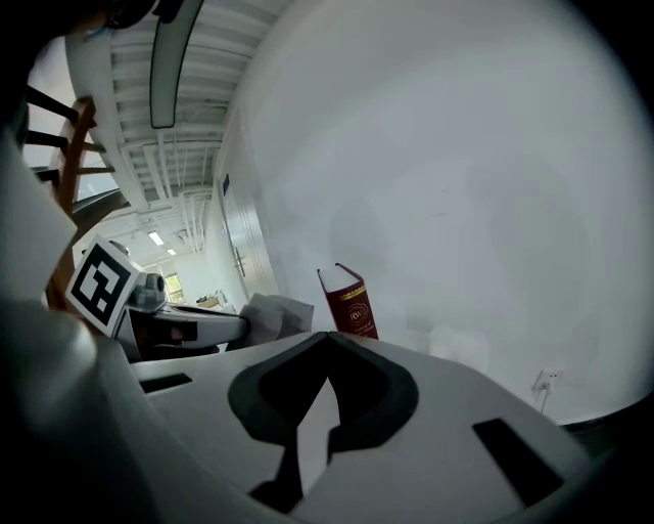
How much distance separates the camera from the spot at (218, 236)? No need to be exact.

The spot at (218, 236) sits about 88 inches away.

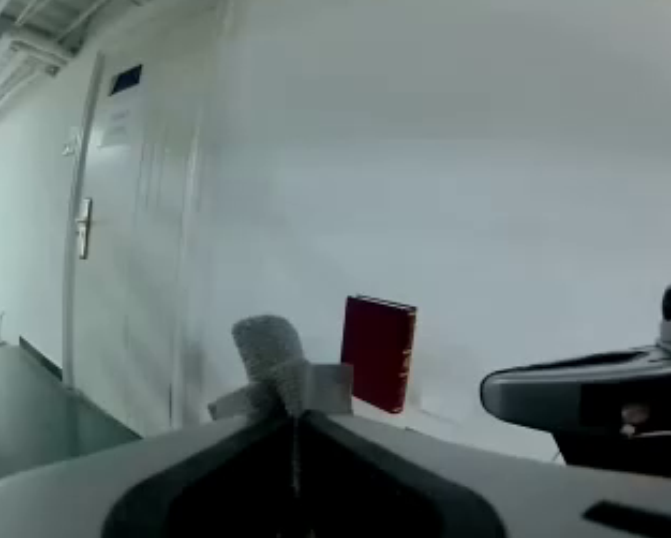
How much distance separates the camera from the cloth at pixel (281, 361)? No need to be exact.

The cloth at pixel (281, 361) sits about 5 inches away.

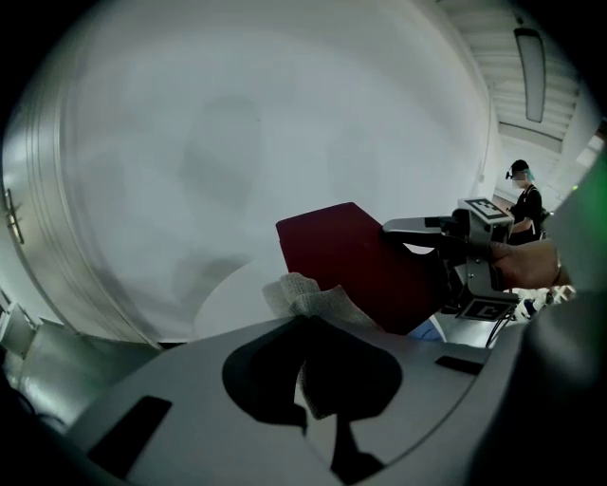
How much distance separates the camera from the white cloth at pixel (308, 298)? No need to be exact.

The white cloth at pixel (308, 298) sits about 4 inches away.

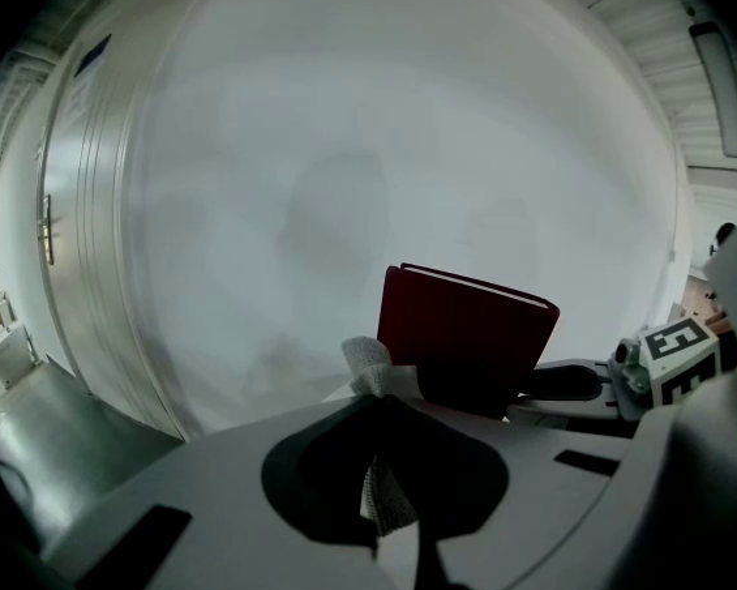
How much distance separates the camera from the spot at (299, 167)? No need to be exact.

The spot at (299, 167) sits about 13 inches away.

